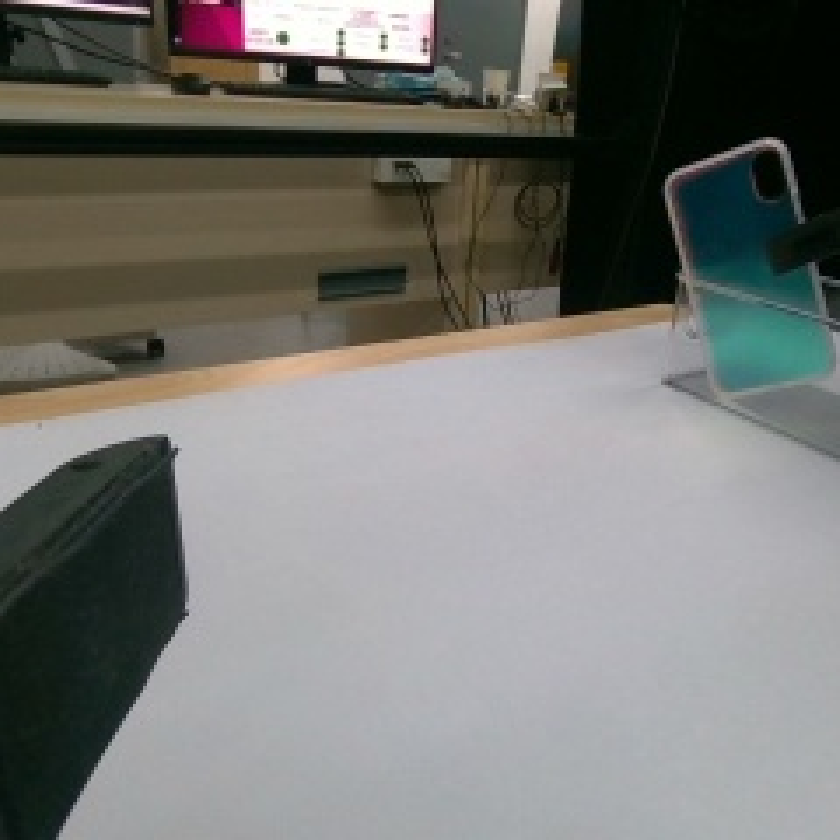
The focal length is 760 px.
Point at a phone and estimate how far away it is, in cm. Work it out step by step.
Position in the image: (729, 194)
Opposite edges: (723, 155), (777, 387)
Size in pixels = sqrt((777 - 723)**2 + (387 - 155)**2) = 238 px
Actual size ~ 14.4 cm
Distance from the camera = focal length * actual size / size in pixels = 760 * 14.4 / 238 = 46.0 cm
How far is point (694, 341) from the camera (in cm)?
48.1
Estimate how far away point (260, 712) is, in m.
0.222
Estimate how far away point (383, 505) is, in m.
0.335
